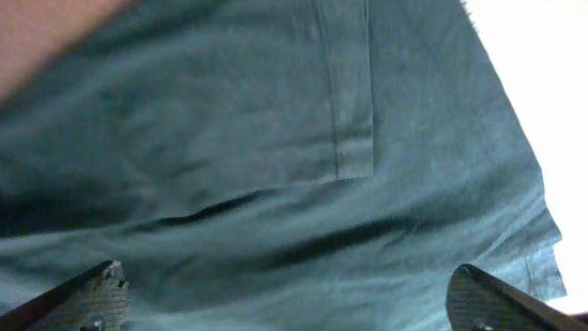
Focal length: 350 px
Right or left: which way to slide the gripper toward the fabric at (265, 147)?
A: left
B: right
A
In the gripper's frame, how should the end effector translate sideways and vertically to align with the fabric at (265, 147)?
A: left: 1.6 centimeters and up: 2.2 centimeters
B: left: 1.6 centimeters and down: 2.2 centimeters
B
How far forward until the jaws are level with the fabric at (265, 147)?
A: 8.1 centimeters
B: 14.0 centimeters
B
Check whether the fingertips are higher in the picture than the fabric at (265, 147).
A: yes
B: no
B
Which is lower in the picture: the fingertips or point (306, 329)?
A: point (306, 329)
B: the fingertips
A
